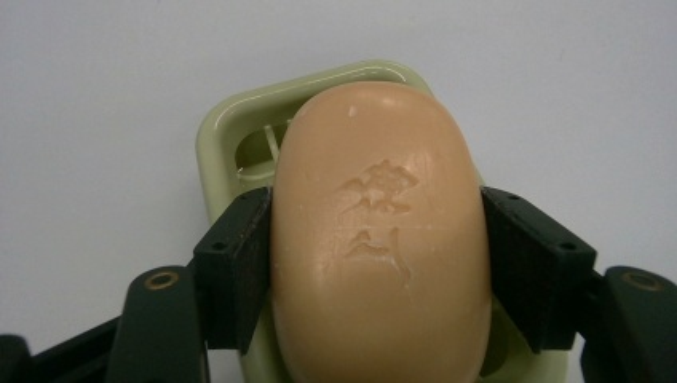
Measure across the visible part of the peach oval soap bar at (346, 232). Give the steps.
Physical size ≈ 5.1 cm
Opposite edges: (272, 232), (484, 232)
Apparent size = 484 - 272 = 212 px
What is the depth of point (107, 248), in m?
0.132
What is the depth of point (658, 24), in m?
0.180
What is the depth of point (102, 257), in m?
0.131
